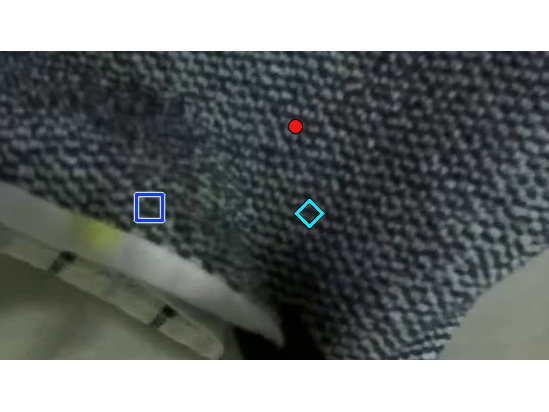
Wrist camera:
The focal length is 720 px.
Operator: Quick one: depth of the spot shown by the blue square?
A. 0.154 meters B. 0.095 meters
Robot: A. 0.154 meters
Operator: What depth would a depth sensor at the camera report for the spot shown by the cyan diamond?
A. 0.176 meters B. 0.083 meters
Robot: A. 0.176 meters
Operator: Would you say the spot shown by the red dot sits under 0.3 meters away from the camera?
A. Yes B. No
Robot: A. Yes
